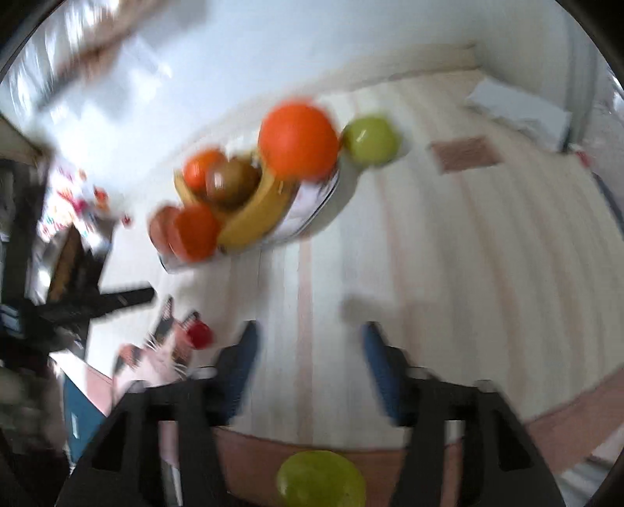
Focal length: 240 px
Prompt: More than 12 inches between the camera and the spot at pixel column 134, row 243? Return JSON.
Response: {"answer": true}

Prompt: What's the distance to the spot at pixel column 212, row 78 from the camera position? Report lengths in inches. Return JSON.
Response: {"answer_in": 12.1}

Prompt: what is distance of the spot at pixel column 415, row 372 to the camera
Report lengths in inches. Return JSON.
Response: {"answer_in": 2.9}

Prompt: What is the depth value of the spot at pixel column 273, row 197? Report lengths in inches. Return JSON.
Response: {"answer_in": 7.9}

